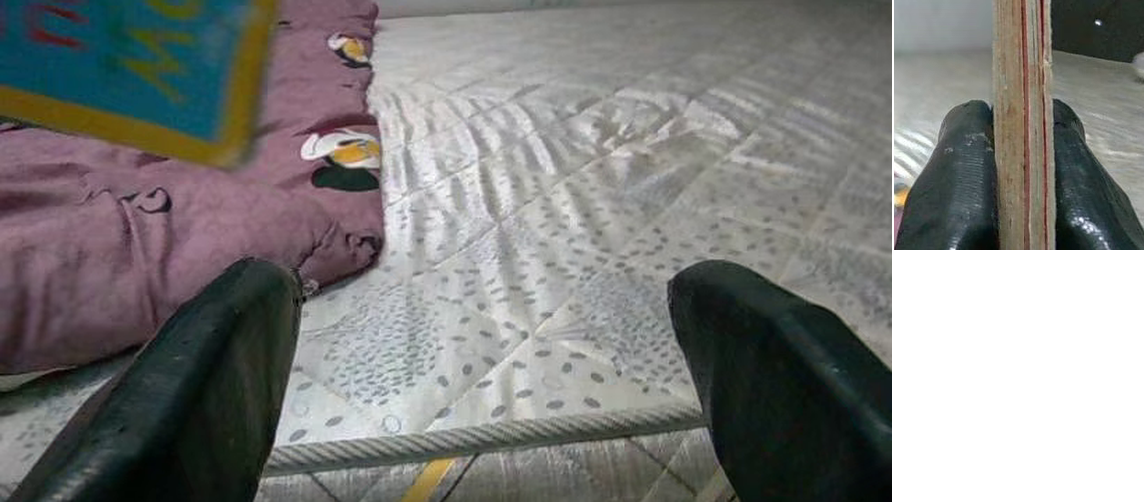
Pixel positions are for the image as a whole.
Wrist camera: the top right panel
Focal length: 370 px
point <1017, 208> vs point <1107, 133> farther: point <1107, 133>
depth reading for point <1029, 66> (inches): 2.5
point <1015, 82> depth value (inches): 2.5
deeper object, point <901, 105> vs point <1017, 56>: point <901, 105>
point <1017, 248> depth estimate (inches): 2.5
